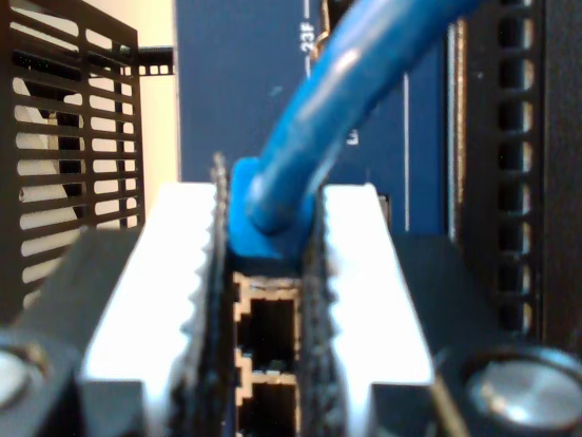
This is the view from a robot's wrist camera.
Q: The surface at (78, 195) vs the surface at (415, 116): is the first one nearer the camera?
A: no
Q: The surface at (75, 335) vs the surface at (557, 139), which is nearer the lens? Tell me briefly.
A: The surface at (75, 335) sits closer.
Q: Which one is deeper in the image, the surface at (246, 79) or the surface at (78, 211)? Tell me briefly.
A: The more distant is the surface at (78, 211).
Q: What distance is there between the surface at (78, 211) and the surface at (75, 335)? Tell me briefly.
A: 37.6 centimetres
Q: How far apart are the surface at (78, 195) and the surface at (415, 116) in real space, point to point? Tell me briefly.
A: approx 36.0 centimetres
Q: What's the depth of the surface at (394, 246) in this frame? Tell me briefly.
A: Around 9.0 centimetres.
